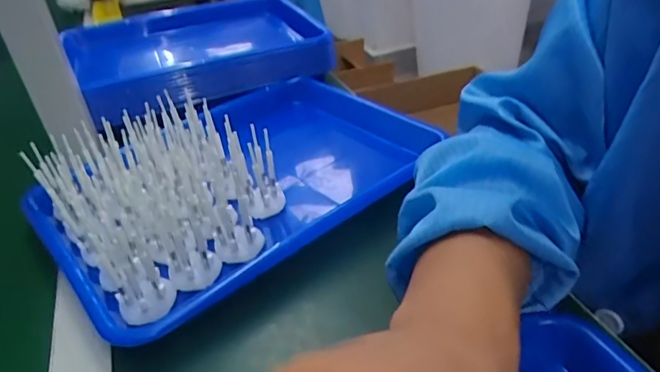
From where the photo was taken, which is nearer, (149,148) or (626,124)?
(626,124)

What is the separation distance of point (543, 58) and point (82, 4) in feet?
3.210

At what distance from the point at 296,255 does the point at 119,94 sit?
0.931 ft

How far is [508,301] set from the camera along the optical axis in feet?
0.773

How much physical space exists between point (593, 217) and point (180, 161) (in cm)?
33.2

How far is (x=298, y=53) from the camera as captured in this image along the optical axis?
0.617 metres

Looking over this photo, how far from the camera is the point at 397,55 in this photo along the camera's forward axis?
257.9 centimetres

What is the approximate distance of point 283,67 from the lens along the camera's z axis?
61.3cm

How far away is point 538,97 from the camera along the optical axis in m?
0.337

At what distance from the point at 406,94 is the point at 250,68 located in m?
0.698

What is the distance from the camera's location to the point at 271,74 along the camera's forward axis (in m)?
0.611

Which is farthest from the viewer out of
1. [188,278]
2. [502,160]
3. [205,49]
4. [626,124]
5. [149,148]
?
[205,49]

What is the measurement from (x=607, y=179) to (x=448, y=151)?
0.315 feet

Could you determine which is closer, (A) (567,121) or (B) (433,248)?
(B) (433,248)

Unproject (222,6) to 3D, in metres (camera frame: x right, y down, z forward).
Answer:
(-0.162, -0.270, 0.768)

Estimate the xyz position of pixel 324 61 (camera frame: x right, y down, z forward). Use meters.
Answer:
(-0.007, -0.154, 0.632)

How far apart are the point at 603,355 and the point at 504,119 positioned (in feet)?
0.515

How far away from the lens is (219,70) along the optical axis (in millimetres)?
583

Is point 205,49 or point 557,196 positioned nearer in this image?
point 557,196

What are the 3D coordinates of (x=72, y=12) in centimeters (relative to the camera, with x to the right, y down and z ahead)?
(-53.6, -36.1, 105.7)

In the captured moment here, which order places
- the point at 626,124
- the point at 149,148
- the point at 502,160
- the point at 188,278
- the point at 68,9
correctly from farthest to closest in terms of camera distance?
the point at 68,9 > the point at 149,148 > the point at 188,278 > the point at 502,160 > the point at 626,124

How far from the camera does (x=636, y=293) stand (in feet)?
1.094

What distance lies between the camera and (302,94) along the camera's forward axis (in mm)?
611
